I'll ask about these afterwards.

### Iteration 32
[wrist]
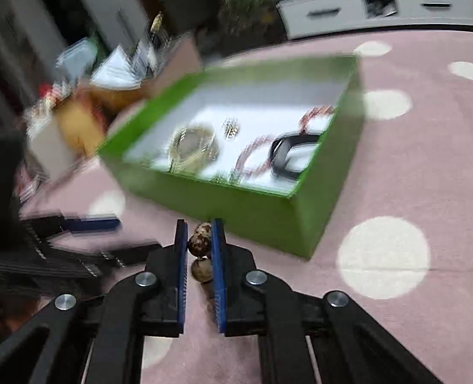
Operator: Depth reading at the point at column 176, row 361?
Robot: I'd estimate 0.16 m.
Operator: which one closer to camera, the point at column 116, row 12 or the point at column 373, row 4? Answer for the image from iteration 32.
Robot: The point at column 373, row 4 is closest.

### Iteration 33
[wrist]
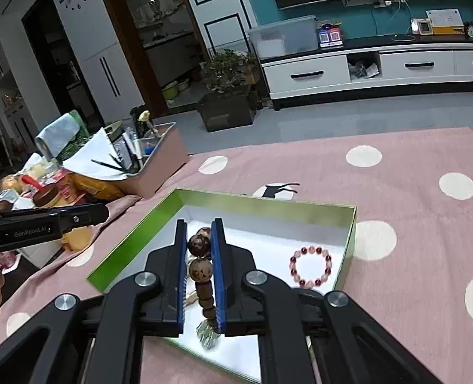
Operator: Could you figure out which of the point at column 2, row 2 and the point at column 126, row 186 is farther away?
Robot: Probably the point at column 2, row 2.
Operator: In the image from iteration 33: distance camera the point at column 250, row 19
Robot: Around 1.73 m.

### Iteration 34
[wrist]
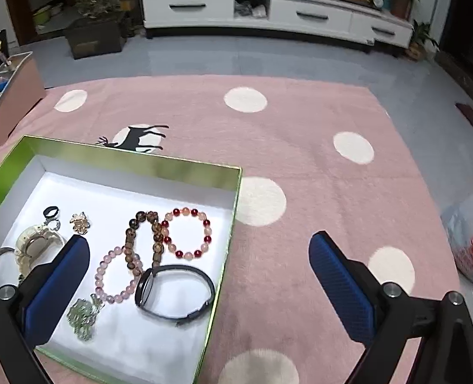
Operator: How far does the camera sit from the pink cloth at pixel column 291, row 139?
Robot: The pink cloth at pixel column 291, row 139 sits about 0.38 m away.
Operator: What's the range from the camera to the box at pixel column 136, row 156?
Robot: Its depth is about 0.24 m.
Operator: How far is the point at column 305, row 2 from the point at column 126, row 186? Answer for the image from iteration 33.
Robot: Roughly 1.81 m.
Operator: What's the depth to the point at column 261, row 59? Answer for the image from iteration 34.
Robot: Close to 1.44 m.
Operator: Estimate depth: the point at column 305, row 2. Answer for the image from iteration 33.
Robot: About 1.51 m from the camera.
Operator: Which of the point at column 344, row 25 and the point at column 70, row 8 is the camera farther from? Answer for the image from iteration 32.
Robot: The farther one is the point at column 70, row 8.
